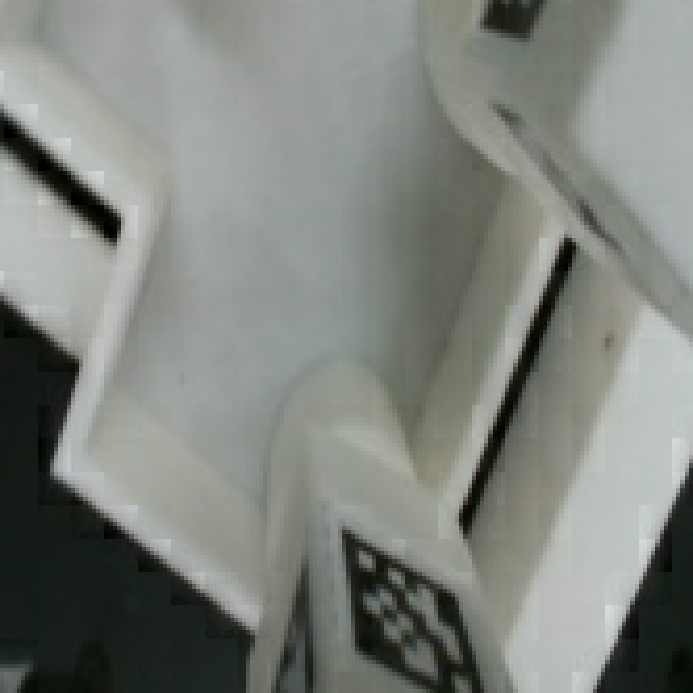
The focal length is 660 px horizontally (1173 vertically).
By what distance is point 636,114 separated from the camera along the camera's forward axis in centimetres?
5.9

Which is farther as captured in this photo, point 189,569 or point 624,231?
point 189,569

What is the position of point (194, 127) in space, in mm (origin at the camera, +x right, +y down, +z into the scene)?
(-32, -26, 139)

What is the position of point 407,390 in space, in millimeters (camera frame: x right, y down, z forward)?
(14, 6, 153)

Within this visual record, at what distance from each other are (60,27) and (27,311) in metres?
0.033

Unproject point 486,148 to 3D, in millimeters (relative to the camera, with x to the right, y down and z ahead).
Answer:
(27, -22, 128)

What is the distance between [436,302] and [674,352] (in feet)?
0.160

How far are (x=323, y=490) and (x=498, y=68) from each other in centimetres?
4.7

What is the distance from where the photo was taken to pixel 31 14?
0.418 ft

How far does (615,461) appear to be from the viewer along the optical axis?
0.134m

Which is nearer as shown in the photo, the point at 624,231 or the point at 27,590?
the point at 624,231

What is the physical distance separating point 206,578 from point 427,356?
5.7 centimetres

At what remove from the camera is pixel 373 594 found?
3.69 inches

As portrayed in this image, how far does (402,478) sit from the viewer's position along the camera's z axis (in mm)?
125

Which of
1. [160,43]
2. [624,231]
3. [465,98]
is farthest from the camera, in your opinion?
[160,43]

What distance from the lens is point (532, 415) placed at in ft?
0.505

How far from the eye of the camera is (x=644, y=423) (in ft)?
0.435

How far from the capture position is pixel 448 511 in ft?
0.412

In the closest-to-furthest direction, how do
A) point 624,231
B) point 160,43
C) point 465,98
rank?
point 624,231 → point 465,98 → point 160,43

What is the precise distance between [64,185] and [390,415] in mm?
74

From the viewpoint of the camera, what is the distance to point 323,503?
0.105 meters

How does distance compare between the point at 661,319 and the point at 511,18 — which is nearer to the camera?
the point at 511,18

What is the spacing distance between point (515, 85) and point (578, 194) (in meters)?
0.011
